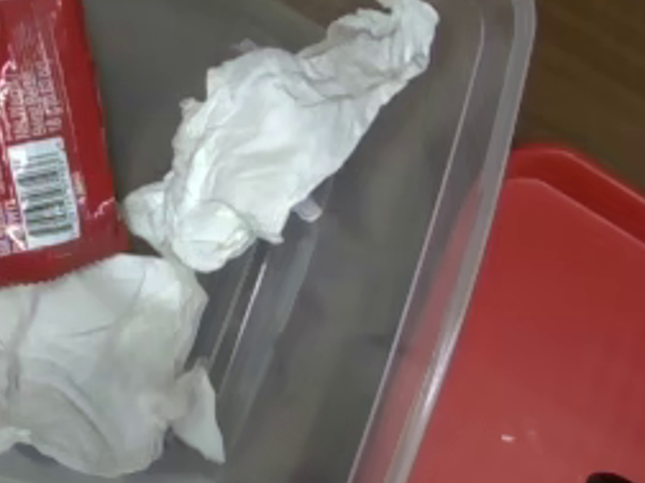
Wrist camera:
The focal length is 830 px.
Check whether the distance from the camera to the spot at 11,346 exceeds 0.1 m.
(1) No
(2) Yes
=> (2)
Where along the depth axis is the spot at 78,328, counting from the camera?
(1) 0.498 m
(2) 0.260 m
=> (2)
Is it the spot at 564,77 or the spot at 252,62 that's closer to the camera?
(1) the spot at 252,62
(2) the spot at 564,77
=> (1)
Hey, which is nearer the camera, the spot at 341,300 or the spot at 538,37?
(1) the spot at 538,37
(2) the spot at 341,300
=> (2)
